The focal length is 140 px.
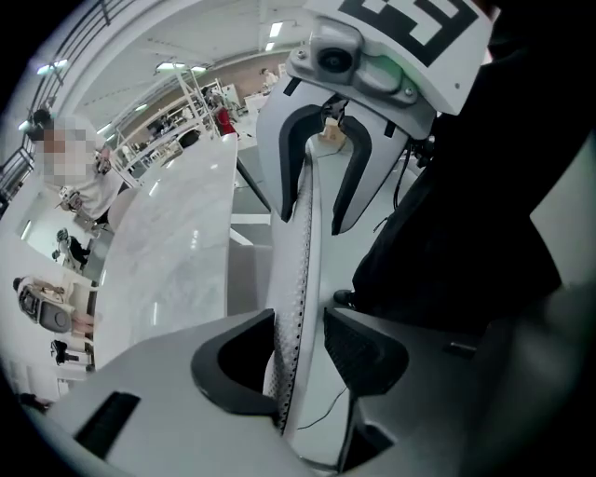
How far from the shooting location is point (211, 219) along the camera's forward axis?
0.299 metres

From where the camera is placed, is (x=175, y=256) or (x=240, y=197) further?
(x=240, y=197)

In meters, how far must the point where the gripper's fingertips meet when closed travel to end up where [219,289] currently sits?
0.181

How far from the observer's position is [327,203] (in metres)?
1.278

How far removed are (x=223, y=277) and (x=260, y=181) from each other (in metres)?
1.530

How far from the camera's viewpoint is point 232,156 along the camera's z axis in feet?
1.473

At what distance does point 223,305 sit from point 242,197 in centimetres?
141.3

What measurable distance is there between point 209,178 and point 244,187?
1215 mm

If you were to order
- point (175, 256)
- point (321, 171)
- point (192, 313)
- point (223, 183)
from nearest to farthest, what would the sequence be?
point (192, 313) → point (175, 256) → point (223, 183) → point (321, 171)

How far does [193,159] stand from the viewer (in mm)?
515

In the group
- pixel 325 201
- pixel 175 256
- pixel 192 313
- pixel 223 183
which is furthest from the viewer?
pixel 325 201

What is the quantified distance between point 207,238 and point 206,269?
0.242 feet

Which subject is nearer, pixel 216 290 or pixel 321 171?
pixel 216 290

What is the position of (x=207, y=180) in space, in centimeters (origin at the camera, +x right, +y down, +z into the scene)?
(-29.4, -19.4, 39.0)

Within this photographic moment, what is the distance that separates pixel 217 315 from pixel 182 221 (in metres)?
0.276

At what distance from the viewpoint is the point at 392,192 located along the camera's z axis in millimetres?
1303

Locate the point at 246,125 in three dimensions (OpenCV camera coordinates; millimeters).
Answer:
(-1673, -3713, 3657)

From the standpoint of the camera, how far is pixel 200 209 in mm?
324

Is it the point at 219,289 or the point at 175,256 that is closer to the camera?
the point at 219,289

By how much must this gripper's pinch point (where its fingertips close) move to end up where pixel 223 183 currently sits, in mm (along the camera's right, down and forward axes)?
(-226, -219, 255)

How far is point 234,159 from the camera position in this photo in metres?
0.429

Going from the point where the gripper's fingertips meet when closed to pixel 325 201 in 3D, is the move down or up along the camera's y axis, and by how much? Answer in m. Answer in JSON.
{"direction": "up", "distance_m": 0.420}

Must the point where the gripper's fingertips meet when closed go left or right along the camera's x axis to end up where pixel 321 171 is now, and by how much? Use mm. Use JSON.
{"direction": "right", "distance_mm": 262}

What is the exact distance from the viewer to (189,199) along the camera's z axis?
13.97 inches

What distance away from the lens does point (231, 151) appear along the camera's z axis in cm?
47.2

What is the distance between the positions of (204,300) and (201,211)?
8.86 inches

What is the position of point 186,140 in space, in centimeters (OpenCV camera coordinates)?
(-191.9, -172.4, 174.1)
